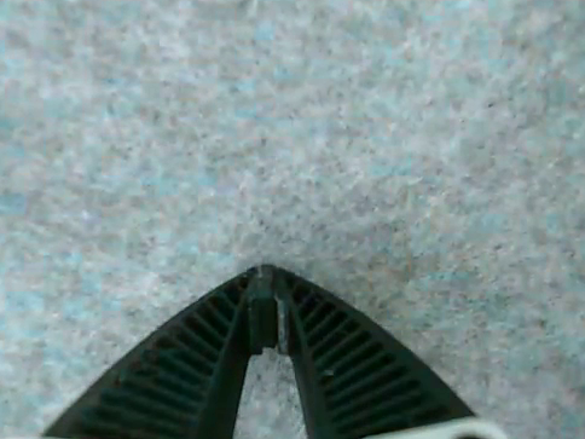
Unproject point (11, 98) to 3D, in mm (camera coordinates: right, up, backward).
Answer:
(-55, 24, -108)

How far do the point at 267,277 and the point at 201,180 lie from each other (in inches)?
0.97

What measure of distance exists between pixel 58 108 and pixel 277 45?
0.147 ft

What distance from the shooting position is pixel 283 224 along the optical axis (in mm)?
117

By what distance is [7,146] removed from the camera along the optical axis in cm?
11.1

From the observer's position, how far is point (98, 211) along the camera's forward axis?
0.378ft

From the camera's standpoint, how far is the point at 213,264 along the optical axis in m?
0.119

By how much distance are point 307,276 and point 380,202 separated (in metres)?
0.023

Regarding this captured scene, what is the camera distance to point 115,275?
0.120m

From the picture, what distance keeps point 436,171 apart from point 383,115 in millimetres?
17

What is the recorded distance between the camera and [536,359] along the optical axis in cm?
12.8

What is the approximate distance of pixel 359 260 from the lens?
0.120 meters

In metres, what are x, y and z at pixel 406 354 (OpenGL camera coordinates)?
(0.019, -0.023, -0.093)

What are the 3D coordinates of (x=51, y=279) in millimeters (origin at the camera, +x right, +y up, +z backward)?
(-51, -13, -120)

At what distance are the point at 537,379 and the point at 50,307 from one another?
4.43 inches

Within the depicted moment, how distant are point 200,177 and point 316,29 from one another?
0.124 ft

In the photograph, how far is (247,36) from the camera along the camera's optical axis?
0.348ft

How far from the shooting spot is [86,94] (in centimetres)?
10.8
